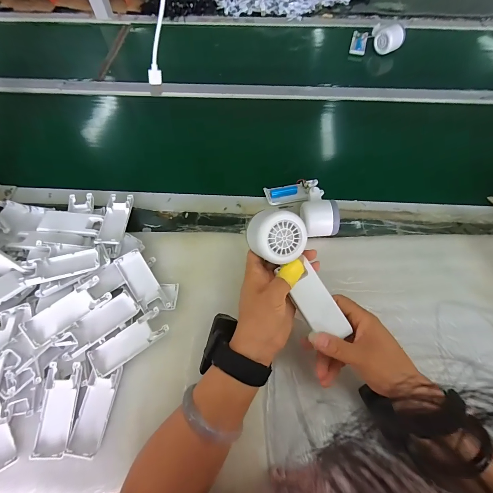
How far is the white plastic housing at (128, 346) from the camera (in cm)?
37.8
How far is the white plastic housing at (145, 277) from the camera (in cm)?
41.5
